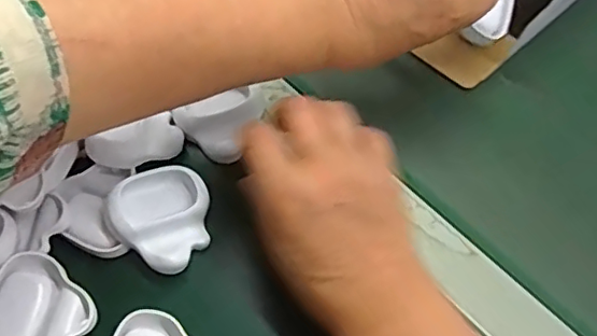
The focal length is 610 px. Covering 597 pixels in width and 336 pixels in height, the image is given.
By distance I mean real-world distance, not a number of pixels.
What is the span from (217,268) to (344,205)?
107 millimetres

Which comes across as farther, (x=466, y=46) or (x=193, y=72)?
(x=466, y=46)

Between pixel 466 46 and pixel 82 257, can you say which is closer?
pixel 82 257

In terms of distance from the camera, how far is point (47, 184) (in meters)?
0.365

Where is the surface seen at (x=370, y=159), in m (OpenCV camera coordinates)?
(0.037, -0.004, 0.322)

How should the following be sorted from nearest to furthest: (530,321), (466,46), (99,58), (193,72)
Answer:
1. (99,58)
2. (193,72)
3. (530,321)
4. (466,46)

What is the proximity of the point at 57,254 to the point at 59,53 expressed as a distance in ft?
0.488

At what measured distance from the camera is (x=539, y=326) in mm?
350

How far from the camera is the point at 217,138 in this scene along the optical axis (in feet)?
1.341

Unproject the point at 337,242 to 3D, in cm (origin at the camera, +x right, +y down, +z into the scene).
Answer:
(1.9, 3.8, 30.6)

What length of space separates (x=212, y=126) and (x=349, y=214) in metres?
0.141

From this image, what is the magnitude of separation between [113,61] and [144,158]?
0.411ft

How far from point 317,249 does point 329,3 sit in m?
0.136

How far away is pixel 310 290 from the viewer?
1.001ft

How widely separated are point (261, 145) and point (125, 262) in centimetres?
12.2

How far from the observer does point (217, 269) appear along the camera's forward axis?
373 mm

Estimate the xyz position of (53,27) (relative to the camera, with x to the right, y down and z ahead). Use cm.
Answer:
(-10.4, -5.9, 25.7)

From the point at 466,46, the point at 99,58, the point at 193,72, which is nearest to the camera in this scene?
the point at 99,58

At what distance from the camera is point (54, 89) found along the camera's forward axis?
0.263 meters

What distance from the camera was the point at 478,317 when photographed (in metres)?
0.351

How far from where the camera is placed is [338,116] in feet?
1.083

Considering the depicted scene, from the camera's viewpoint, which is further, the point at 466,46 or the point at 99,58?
the point at 466,46

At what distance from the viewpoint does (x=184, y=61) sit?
0.302 metres
